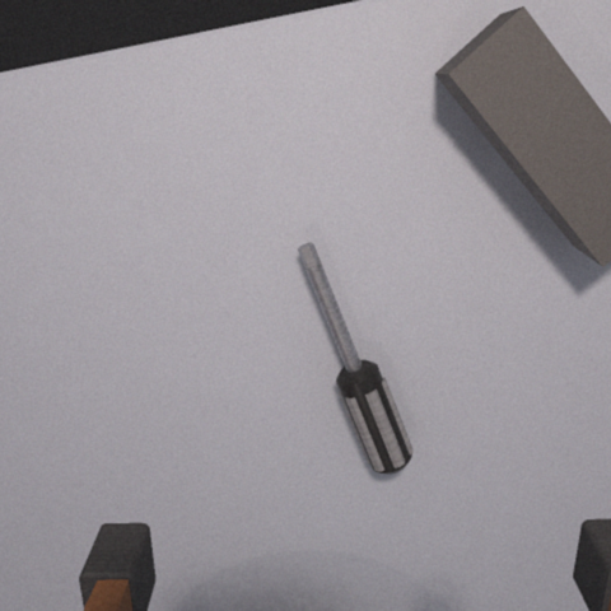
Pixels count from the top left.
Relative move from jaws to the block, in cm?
8.5 cm to the right, then 5.9 cm up, then 16.4 cm forward

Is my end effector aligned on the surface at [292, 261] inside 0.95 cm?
No

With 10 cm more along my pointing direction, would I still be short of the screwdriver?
Yes

